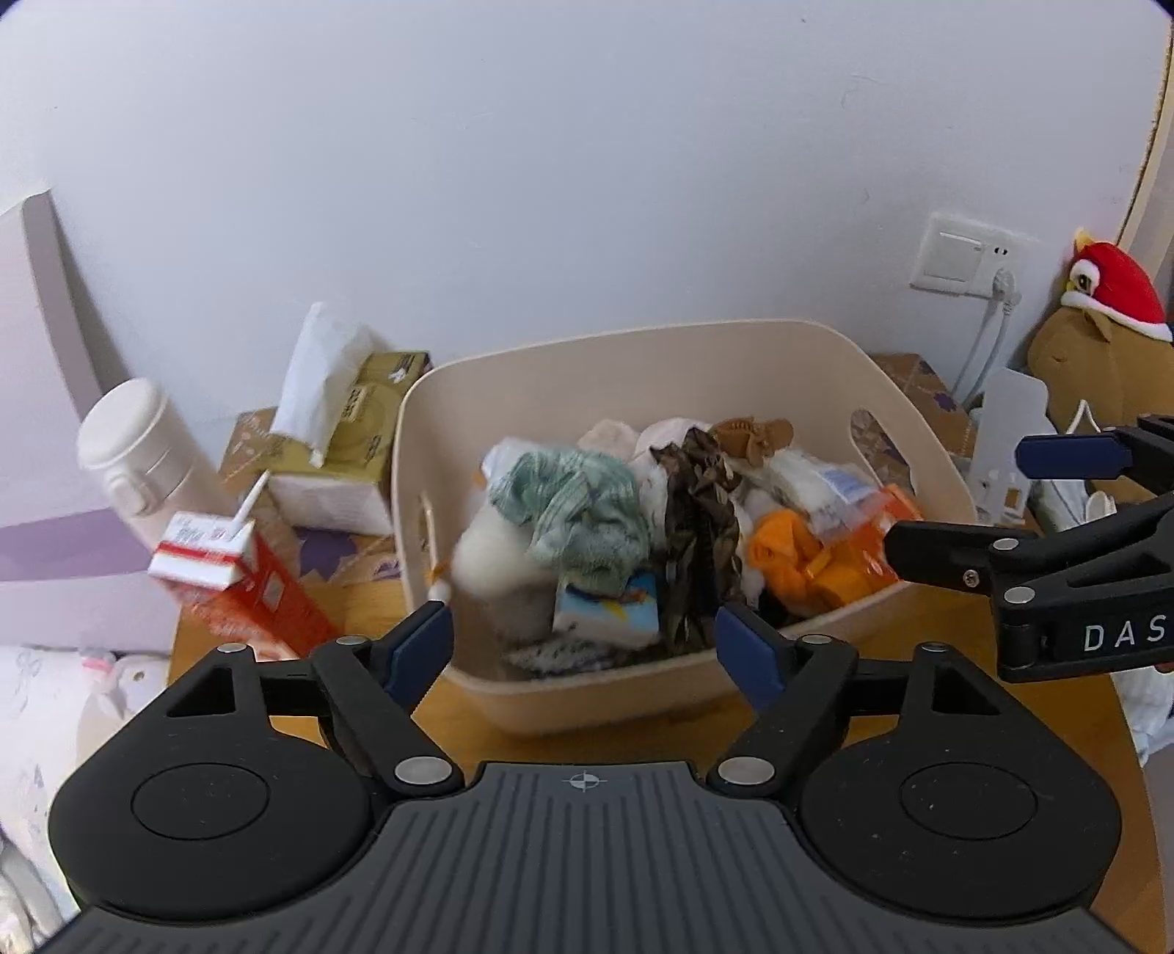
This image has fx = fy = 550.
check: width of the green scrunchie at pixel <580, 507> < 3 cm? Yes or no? no
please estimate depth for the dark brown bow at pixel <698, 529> That's 26.7 cm.
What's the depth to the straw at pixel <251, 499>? The depth is 22.8 cm.
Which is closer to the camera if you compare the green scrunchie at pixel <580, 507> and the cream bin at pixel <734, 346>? The green scrunchie is in front.
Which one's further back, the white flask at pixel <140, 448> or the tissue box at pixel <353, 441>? Looks like the tissue box.
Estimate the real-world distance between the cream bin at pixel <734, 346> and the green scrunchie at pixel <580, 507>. Looks like 18.6 cm.
